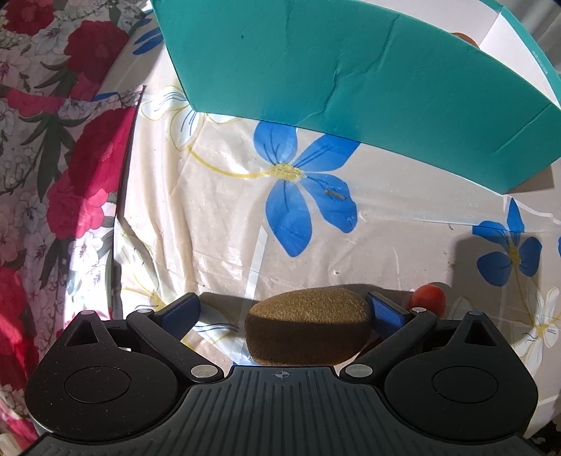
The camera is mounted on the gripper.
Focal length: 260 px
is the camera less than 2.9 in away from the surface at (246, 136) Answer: No.
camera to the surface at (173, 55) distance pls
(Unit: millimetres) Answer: 130
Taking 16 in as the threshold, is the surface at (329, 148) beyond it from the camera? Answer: No.
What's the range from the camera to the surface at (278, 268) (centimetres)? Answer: 15.9
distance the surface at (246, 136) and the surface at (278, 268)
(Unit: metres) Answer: 0.097
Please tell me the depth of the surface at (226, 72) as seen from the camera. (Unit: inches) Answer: 5.5
